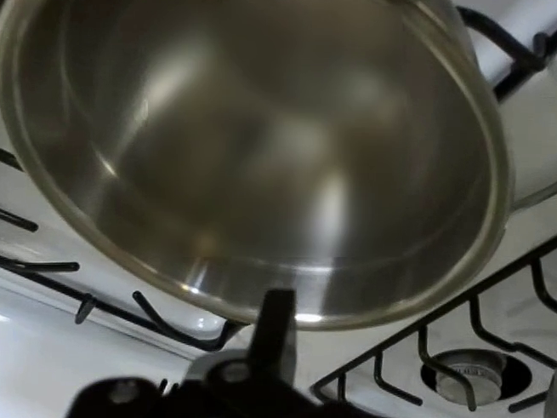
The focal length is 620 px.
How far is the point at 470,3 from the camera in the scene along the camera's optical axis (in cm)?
30.0

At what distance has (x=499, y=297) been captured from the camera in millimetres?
428

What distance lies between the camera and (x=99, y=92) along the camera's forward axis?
246 millimetres

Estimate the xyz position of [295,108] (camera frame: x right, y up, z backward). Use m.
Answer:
(0.008, 0.042, -0.267)

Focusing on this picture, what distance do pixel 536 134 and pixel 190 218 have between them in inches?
7.22

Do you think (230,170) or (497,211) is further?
(230,170)

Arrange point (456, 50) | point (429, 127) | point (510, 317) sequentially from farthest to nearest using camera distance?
1. point (510, 317)
2. point (429, 127)
3. point (456, 50)

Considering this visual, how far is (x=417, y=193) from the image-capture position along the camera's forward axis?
0.25 m

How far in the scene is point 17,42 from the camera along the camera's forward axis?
0.20 meters

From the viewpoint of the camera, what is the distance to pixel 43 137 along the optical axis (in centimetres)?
23.3

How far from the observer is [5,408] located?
51.6 centimetres

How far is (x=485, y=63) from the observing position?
31.3 cm

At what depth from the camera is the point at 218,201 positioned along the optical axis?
0.27 metres

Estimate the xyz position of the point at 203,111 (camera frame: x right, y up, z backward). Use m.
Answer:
(-0.030, 0.040, -0.265)

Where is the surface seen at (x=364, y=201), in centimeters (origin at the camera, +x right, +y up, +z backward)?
(3.7, 0.3, -26.4)

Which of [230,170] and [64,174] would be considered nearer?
[64,174]

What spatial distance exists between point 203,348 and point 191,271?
0.981ft

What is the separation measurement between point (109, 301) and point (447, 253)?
37.2 cm

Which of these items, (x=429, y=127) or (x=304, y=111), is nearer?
(x=429, y=127)

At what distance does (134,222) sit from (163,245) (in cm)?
1.5

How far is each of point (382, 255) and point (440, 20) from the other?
0.12 m

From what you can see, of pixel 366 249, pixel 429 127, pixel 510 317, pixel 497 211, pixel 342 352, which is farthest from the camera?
pixel 342 352

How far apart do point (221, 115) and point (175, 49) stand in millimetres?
32
